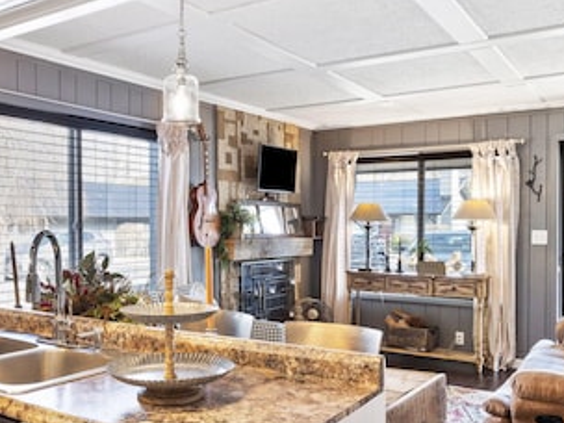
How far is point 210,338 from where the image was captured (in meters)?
2.09

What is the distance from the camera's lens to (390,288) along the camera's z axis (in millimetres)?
6416

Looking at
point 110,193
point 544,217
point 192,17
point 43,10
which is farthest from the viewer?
point 544,217

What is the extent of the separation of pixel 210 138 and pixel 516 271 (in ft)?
10.3

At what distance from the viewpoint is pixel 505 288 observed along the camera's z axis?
6.21m

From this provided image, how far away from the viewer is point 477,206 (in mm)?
6145

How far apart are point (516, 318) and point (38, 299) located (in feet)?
16.2

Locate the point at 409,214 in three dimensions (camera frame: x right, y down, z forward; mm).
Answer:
(1310, 48, 6997)

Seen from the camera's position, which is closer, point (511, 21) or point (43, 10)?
point (43, 10)

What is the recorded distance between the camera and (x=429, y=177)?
6902mm

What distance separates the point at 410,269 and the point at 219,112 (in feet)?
8.68

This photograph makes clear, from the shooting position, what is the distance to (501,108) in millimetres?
6312

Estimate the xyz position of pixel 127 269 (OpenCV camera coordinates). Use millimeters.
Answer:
(-1158, 436, 4676)

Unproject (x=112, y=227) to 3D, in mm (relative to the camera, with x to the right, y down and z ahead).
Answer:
(-1233, 114, 4556)

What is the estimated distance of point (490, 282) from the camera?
6270 millimetres

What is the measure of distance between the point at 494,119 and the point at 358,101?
156cm

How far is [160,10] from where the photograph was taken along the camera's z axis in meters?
3.29

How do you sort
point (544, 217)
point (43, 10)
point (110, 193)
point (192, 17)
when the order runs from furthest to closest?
point (544, 217) > point (110, 193) > point (192, 17) > point (43, 10)

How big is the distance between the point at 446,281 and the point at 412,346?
2.50 ft

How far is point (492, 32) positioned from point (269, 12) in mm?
1363

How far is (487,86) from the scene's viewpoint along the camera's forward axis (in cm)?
535

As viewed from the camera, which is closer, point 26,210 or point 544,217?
point 26,210

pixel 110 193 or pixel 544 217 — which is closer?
pixel 110 193
